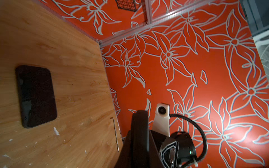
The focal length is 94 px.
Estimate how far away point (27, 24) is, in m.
0.285
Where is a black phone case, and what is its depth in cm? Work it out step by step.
Pixel: (36, 95)
Edges: (33, 66), (40, 124)
Span in the image = sqrt((40 - 33)^2 + (124 - 66)^2) = 58 px
Actual span ≈ 15.0 cm
Depth = focal length * actual span / span in the image = 94 * 15.0 / 58 = 24.3 cm
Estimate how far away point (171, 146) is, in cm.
20.4
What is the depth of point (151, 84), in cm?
68.2
